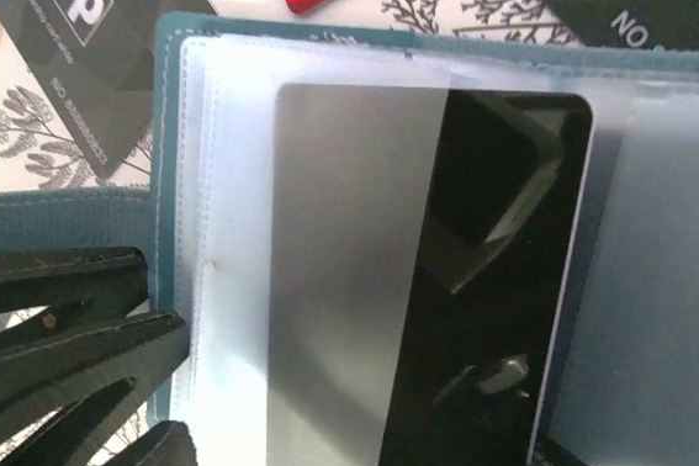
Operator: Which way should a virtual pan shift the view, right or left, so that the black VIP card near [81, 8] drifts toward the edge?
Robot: right
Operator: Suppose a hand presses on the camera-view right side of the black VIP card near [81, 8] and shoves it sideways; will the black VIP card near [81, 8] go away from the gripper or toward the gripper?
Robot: away from the gripper
